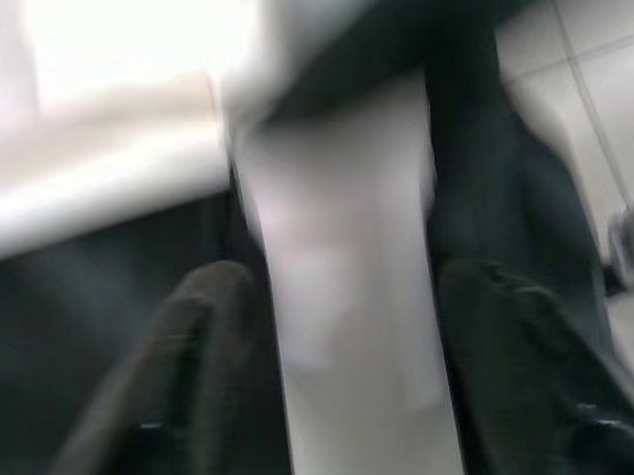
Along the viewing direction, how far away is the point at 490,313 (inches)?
roughly 3 in
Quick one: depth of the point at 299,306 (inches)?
roughly 4 in
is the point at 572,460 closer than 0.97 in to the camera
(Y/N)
N
